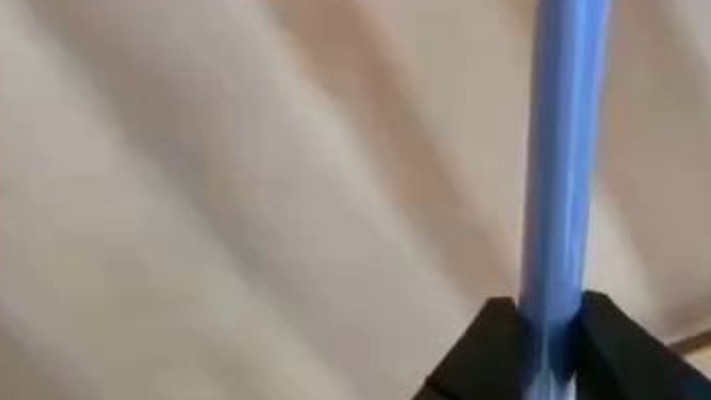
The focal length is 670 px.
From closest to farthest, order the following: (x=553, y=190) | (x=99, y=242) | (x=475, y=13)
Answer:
(x=553, y=190), (x=475, y=13), (x=99, y=242)

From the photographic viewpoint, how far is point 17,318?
185mm

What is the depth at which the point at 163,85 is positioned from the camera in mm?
155

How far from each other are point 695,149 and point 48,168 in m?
0.148

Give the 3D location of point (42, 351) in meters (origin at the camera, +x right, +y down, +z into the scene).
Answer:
(-0.079, 0.039, 0.188)

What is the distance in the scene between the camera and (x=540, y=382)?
9.2cm

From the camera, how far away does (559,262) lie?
9.1 centimetres

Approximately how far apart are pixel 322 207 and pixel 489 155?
41 millimetres

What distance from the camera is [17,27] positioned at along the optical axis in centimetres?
15.4

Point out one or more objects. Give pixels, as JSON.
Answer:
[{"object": "pale blue handle", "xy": [573, 29]}]

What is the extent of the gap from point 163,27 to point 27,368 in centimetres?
10.0

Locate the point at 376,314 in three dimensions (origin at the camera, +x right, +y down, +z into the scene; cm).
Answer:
(0.6, 2.9, 17.2)

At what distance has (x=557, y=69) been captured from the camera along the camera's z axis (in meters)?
0.089

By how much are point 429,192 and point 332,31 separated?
0.138 feet

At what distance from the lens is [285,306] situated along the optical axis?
0.571ft

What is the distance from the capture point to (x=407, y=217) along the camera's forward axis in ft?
0.526

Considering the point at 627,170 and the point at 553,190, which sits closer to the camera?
the point at 553,190

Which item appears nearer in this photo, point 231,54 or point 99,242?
point 231,54
